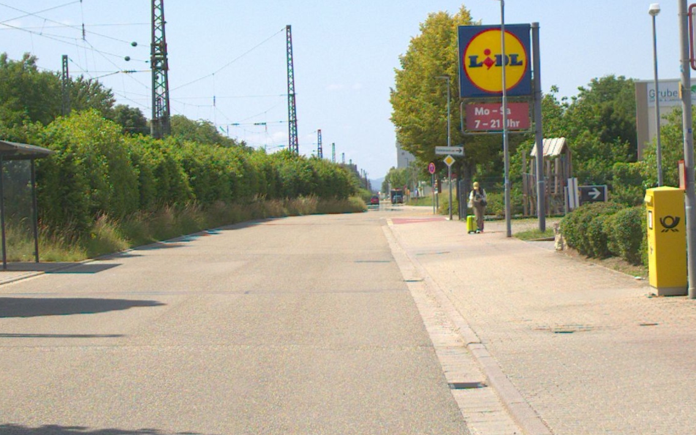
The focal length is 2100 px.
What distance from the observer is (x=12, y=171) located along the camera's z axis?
47.3 metres

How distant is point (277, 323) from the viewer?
22846mm

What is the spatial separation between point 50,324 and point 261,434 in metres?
10.6

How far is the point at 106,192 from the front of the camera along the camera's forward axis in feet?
168

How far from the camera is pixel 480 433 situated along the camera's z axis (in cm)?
1270

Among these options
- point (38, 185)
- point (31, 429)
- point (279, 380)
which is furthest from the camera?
point (38, 185)

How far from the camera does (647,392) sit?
47.8 feet

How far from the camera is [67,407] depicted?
14.3 metres

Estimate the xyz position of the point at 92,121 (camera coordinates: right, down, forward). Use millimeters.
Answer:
(-6961, -2599, 57278)

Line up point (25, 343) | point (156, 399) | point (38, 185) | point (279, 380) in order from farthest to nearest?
point (38, 185), point (25, 343), point (279, 380), point (156, 399)

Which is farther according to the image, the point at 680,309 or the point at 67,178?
the point at 67,178

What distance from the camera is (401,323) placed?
2272 cm

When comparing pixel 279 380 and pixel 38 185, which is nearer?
pixel 279 380

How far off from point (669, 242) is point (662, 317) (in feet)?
22.7

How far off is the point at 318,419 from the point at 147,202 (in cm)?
4877

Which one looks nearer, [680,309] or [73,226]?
[680,309]

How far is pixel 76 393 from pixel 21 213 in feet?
107

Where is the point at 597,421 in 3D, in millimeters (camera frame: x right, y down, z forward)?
(1556, 1262, 13098)

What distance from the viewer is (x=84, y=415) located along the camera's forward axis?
13.9 meters

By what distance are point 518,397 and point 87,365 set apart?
14.2 ft

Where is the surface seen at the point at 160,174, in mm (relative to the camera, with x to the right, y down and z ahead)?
(-5881, -1347, 65845)

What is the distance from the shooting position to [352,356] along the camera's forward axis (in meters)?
18.5

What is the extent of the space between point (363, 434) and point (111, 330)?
9455 millimetres
